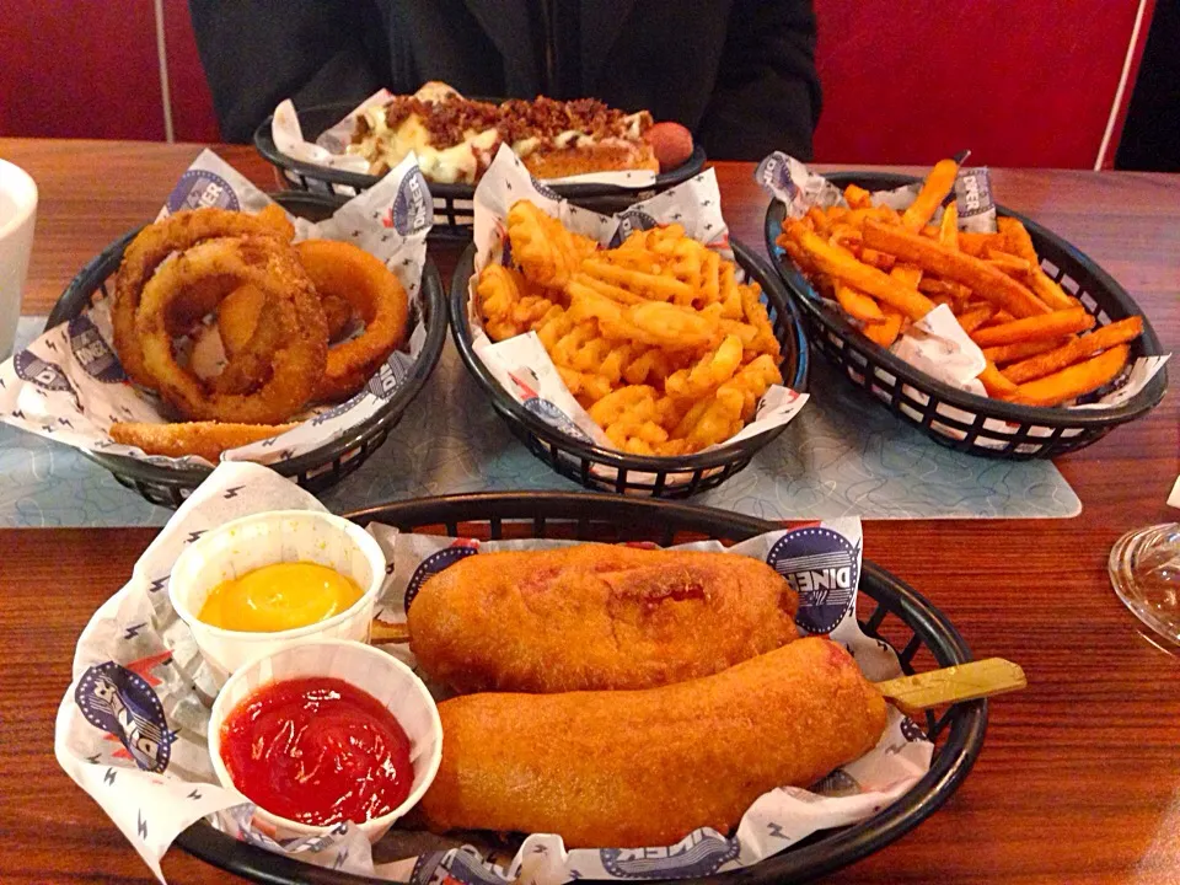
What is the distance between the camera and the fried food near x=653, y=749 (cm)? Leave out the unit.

42.0

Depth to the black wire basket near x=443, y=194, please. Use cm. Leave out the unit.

70.2

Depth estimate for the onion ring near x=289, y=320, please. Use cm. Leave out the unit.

56.7

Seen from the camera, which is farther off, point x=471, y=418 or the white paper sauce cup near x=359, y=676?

point x=471, y=418

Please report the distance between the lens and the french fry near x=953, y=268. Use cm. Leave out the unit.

62.2

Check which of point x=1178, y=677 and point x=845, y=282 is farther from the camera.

point x=845, y=282

